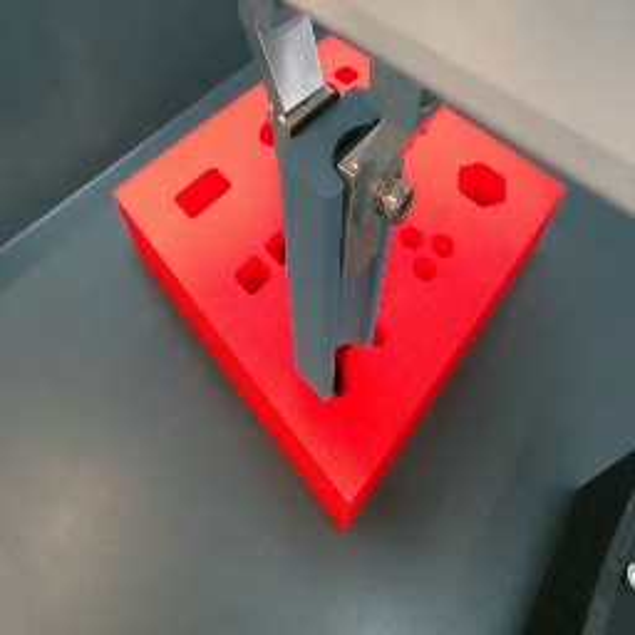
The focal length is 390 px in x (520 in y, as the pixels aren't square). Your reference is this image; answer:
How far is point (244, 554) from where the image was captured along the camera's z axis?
0.215 m

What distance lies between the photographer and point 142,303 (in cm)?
29.0

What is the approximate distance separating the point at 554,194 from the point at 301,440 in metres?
0.217

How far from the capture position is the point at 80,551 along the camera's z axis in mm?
216

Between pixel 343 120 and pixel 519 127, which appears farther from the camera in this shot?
pixel 343 120

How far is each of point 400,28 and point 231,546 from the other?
209 mm

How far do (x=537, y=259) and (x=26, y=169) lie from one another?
414 mm

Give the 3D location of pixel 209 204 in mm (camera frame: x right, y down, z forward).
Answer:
(-76, -64, 293)

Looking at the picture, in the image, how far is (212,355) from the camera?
0.886ft

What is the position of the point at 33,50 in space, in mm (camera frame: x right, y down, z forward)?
(-206, -149, 286)

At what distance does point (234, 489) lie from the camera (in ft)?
0.755

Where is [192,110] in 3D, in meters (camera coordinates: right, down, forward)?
(-0.121, -0.159, 0.395)

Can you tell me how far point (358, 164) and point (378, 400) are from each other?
0.364 feet

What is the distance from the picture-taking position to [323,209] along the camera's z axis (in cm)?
11.8

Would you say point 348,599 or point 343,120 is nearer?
point 343,120

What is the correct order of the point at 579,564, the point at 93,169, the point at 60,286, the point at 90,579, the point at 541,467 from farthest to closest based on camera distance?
the point at 93,169 → the point at 60,286 → the point at 541,467 → the point at 90,579 → the point at 579,564

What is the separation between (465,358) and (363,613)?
0.140m

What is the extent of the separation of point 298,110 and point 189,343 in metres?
0.182

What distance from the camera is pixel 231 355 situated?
8.73 inches

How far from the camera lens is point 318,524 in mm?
221

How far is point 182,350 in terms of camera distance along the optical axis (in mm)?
272

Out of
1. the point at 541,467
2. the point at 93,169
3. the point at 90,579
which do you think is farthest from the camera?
the point at 93,169

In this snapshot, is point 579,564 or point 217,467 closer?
point 579,564
